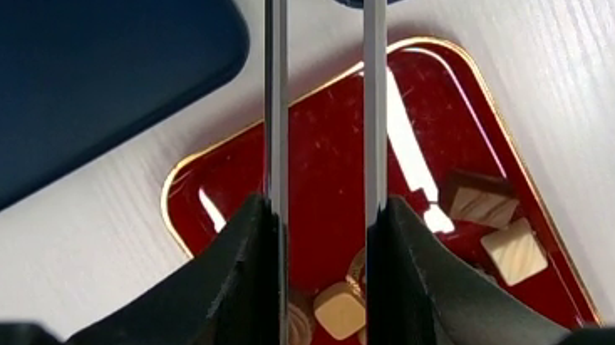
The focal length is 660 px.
how far is the red tray located at <444, 126> from the tan cube located at <515, 252> in real life
(in centimeters) Round it. Number only.
7
What's the distance from my viewpoint to the tan cube located at <515, 252> (centimeters)? Round it. Number only.
34
Quick one: is the tan cube located at <515, 252> under 1cm wide?
no
